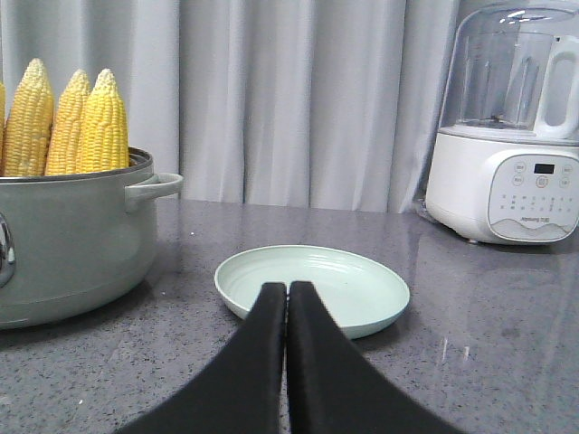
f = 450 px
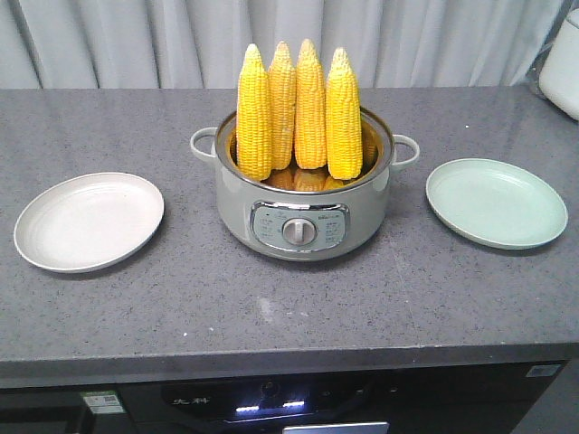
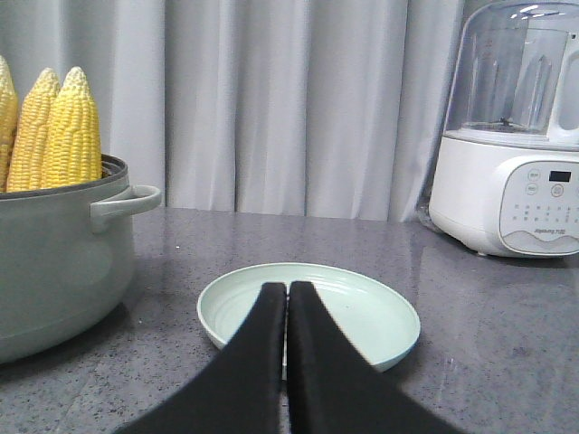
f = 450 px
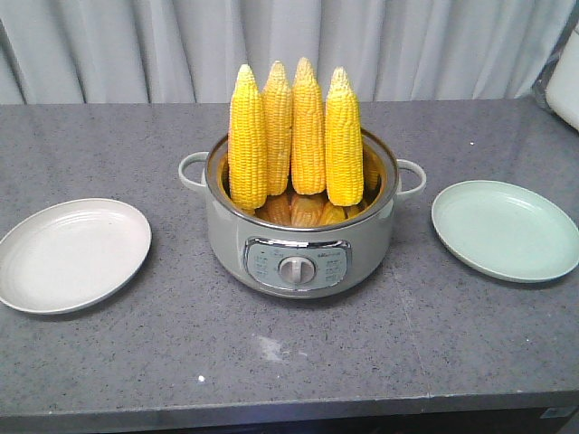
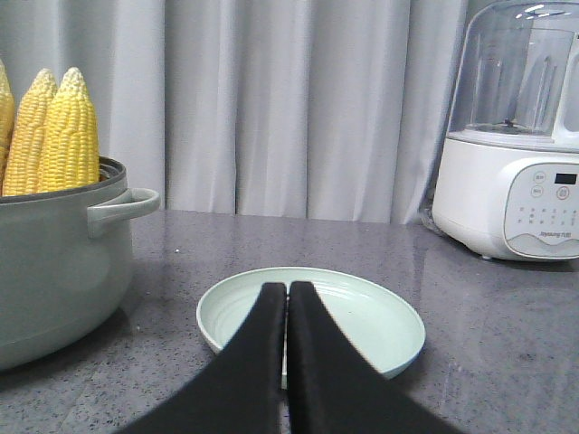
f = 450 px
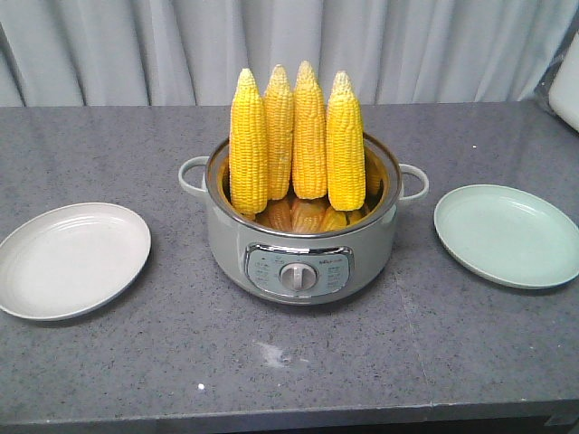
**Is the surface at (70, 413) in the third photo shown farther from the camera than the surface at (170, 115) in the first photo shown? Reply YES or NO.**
NO

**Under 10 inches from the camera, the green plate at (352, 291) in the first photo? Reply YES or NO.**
NO

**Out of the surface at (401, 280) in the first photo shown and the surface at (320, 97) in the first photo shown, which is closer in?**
The surface at (401, 280) in the first photo shown

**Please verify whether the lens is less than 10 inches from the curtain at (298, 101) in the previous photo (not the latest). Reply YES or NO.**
NO

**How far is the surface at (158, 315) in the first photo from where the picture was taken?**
16.6 inches

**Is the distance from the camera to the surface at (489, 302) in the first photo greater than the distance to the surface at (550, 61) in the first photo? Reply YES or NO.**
NO

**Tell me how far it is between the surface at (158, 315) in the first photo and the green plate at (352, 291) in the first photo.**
8.0 inches

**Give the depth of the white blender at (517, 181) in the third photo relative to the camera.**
23.4 inches

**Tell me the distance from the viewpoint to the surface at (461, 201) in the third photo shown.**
26.2 inches

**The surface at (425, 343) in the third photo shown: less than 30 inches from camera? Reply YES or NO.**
YES

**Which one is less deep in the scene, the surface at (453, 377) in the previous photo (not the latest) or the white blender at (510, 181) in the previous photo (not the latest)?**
The surface at (453, 377) in the previous photo (not the latest)

